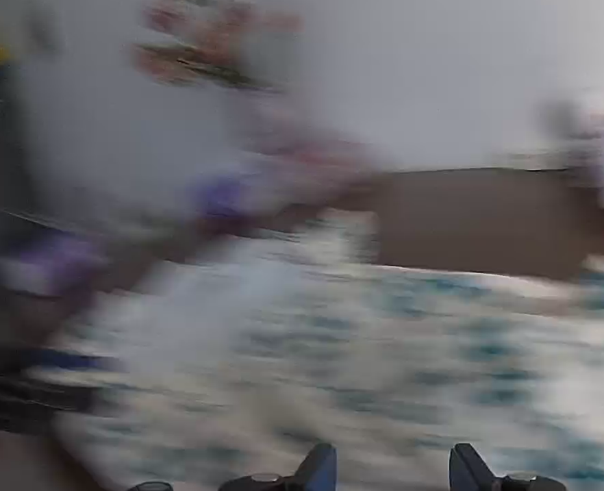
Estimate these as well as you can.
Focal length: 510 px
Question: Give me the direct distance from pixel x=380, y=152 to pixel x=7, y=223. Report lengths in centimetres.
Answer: 209.5

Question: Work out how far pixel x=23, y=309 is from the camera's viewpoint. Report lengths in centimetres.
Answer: 72.8

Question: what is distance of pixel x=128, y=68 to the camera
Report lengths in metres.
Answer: 1.417

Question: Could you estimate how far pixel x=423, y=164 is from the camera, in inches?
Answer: 34.6

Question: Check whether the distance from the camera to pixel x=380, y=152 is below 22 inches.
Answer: no

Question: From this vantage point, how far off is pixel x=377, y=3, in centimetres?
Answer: 89.5

